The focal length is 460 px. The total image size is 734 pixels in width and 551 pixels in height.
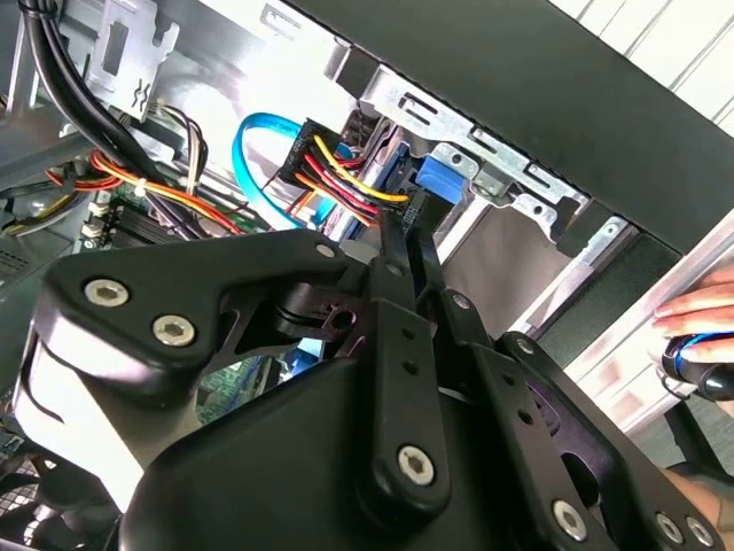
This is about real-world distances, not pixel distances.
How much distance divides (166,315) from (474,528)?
57mm

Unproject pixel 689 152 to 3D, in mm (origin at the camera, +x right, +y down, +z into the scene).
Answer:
(99, -37, 137)

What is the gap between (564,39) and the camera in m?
0.124

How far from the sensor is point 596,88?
13.0 cm

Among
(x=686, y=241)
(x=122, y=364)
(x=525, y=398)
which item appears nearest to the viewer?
(x=122, y=364)

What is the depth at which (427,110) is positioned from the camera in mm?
139

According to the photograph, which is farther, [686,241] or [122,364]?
[686,241]

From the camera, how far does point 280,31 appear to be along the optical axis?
0.130 metres

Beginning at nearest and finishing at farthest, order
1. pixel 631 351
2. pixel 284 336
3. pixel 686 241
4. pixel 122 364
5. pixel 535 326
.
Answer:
pixel 122 364, pixel 284 336, pixel 686 241, pixel 535 326, pixel 631 351

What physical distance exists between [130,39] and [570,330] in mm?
254

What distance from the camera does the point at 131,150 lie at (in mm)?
226

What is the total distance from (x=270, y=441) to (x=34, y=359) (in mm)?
42

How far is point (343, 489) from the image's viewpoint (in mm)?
64

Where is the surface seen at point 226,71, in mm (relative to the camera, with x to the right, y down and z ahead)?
(-91, -131, 295)

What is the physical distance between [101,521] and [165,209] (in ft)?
0.820

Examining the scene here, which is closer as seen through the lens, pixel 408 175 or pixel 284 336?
pixel 284 336

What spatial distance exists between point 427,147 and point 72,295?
12.2cm

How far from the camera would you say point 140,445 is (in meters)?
0.064

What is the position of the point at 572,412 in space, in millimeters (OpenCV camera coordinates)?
(47, 31, 102)

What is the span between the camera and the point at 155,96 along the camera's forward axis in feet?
1.001

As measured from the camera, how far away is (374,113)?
27.9cm

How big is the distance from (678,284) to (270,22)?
36.4 cm

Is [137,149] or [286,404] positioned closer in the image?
[286,404]
